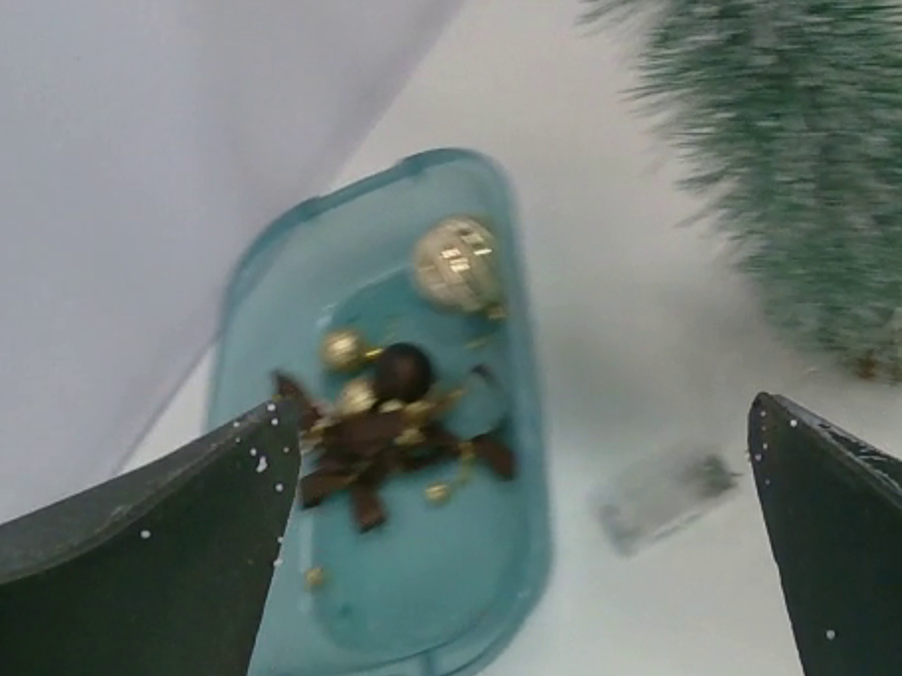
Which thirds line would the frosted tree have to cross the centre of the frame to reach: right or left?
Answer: left
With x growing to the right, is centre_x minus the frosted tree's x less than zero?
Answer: yes
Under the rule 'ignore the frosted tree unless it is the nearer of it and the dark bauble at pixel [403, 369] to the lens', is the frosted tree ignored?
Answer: no
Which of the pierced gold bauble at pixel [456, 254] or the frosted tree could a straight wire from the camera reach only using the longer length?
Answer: the pierced gold bauble
